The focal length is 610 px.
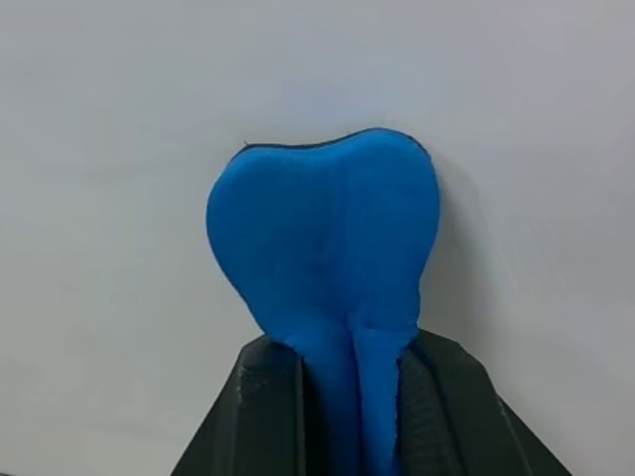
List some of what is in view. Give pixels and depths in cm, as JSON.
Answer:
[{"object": "eraser", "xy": [329, 263], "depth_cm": 8.7}]

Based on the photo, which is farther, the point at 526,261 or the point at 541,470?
the point at 526,261

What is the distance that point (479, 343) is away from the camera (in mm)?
111

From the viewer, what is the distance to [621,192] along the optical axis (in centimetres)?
9.5

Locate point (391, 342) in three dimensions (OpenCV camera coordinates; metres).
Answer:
(0.010, 0.015, 0.086)

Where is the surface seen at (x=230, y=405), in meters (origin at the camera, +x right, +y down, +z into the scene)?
(-0.011, 0.021, 0.073)

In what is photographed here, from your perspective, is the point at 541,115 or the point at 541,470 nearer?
the point at 541,470

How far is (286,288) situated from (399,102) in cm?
3.3

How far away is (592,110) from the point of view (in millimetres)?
90

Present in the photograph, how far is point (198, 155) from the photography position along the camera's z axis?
10.0 cm

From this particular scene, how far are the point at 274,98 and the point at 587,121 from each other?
1.80 inches

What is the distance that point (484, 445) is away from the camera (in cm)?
6.7

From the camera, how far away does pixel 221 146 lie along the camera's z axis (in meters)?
0.099

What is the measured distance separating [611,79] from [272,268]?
53mm

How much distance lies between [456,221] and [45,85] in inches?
2.77

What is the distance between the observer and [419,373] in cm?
7.8

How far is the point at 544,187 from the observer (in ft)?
0.316
